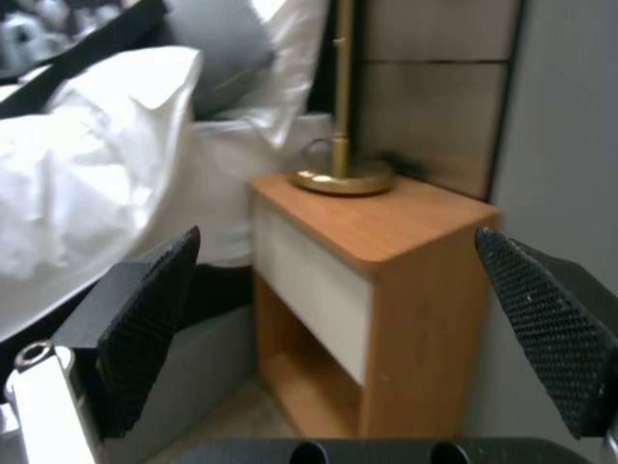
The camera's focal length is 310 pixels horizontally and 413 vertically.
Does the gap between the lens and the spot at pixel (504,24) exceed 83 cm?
no

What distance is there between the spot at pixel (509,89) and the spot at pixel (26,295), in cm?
76.4

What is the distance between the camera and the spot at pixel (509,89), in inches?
19.1

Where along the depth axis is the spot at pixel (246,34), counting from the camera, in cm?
60.9

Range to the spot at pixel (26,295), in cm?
45.5

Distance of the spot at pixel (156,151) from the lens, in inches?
18.9

